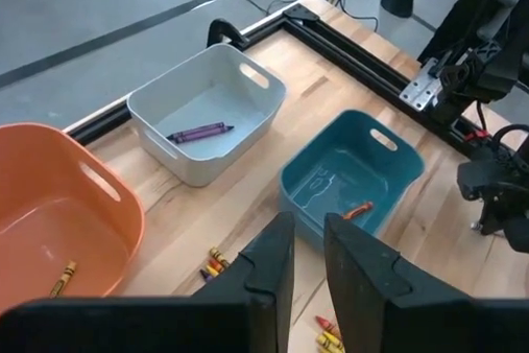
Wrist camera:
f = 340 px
Does a push to the right in the image carry the red-orange crayon at (367, 205) toward or away from the yellow crayon at (69, 271)?
(A) away from
(B) toward
(A) away from
Suppose the image is mirrored top-to-bottom; is the red-orange crayon at (367, 205) then positioned lower in it than the yellow crayon at (69, 271)?
(A) no
(B) yes
(B) yes
In a frame centered on the yellow crayon at (69, 271) with image x pointing right, is the x coordinate of the red-orange crayon at (367, 205) negative or positive?
(A) negative
(B) positive
(B) positive
